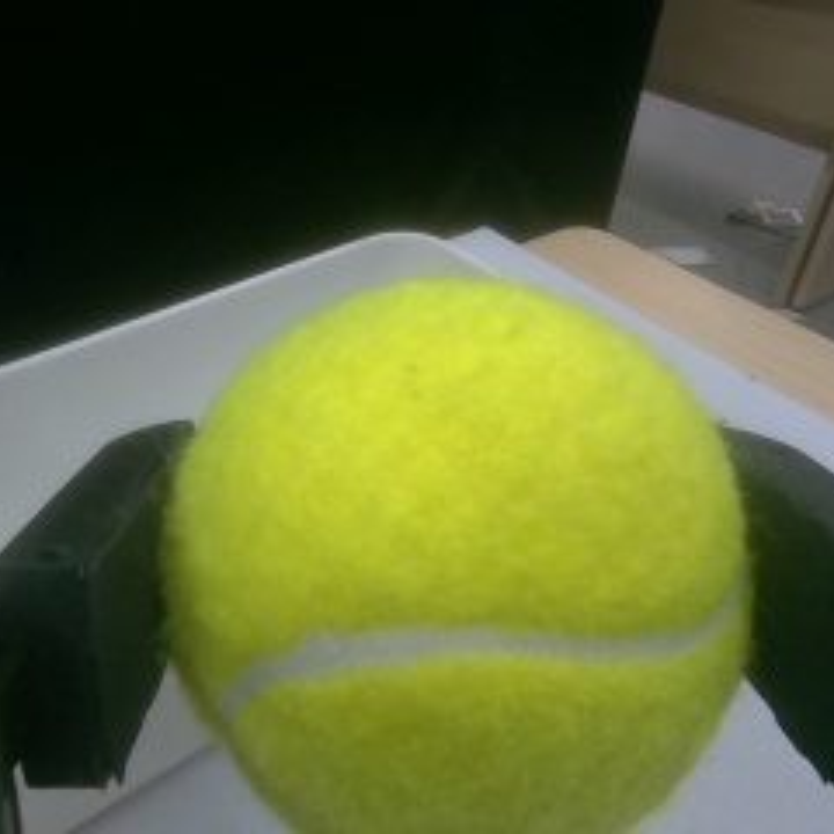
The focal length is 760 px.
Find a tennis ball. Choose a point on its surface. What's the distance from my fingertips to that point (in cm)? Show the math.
Where the fingertips would meet: at (433, 460), depth ~ 11.2 cm
Tennis ball: at (453, 547), depth ~ 6.8 cm
Forward = object depth - fingertip depth = 6.8 - 11.2 = -4.4 cm
Right of the fingertips ~ -0.2 cm
Down from the fingertips ~ 0.5 cm
Total distance = sqrt(forward**2 + right**2 + down**2) = sqrt((-4.4)**2 + (-0.2)**2 + 0.5**2) = 4.4 cm
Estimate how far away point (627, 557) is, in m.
0.071
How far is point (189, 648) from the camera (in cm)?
7.9
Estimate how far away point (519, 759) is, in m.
0.069
